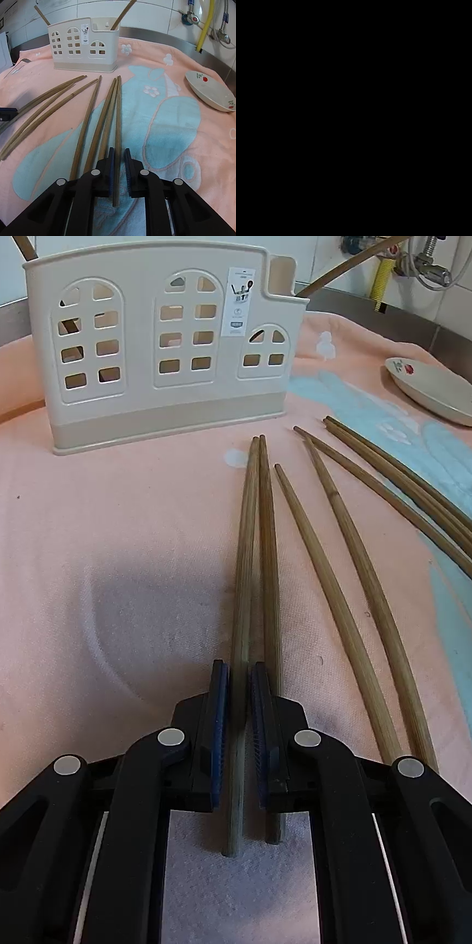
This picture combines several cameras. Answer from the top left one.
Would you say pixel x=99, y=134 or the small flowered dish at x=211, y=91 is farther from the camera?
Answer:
The small flowered dish at x=211, y=91
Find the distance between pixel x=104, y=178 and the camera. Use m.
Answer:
0.067 m
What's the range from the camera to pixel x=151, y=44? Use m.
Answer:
0.292 m
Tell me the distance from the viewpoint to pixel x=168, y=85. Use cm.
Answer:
24.7 cm
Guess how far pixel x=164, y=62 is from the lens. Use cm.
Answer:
31.9 cm
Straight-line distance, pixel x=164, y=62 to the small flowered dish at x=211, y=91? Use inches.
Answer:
7.1 in
